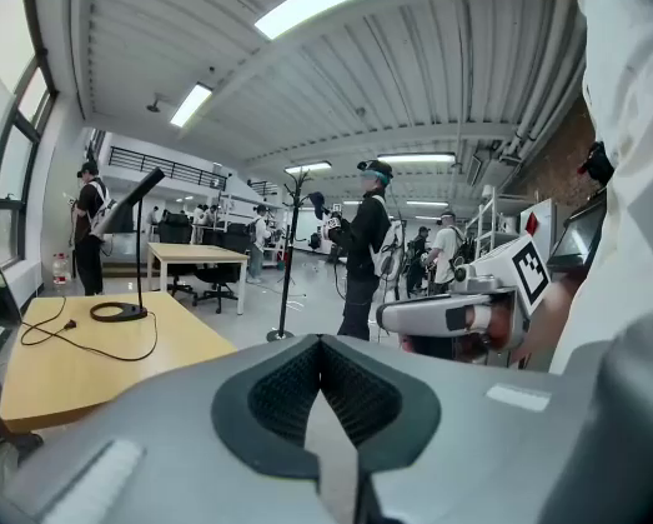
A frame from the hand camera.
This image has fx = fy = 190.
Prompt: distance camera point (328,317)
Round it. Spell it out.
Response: Nine feet

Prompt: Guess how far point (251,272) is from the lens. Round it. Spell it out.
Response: Thirteen feet

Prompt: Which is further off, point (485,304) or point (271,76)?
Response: Point (271,76)

